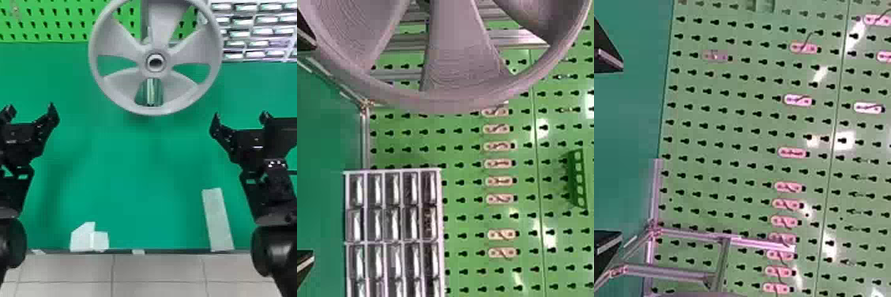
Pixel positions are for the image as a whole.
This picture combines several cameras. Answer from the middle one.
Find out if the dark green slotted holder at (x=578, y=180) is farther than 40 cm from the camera Yes.
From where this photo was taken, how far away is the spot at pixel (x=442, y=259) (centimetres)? The spot at pixel (x=442, y=259) lies at roughly 59.5 cm from the camera.
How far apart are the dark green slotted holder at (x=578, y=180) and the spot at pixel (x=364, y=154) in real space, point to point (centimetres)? The real-world distance between the dark green slotted holder at (x=578, y=180) and the spot at pixel (x=364, y=154) is approximately 59.8 cm.
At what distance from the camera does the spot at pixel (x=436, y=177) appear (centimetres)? The camera is separated from the spot at pixel (x=436, y=177) by 61.2 cm.
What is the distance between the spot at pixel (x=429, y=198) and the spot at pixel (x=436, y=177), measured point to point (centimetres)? The direct distance between the spot at pixel (x=429, y=198) and the spot at pixel (x=436, y=177) works out to 4.9 cm.
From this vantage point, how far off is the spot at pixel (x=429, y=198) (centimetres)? From the viewpoint of this photo, the spot at pixel (x=429, y=198) is 60.5 cm away.
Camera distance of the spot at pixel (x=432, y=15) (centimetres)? Relative to the camera, the spot at pixel (x=432, y=15) sits at a depth of 23.7 cm.
